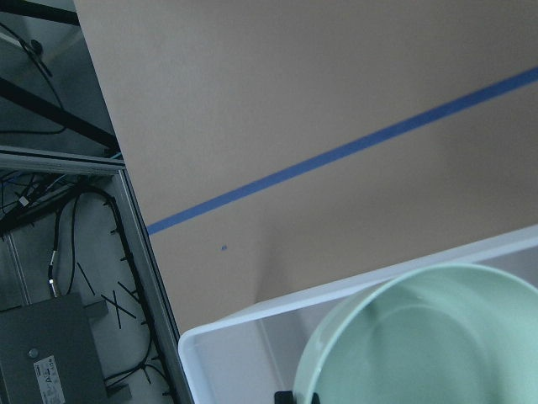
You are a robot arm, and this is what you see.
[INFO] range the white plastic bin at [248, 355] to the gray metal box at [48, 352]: 98 cm
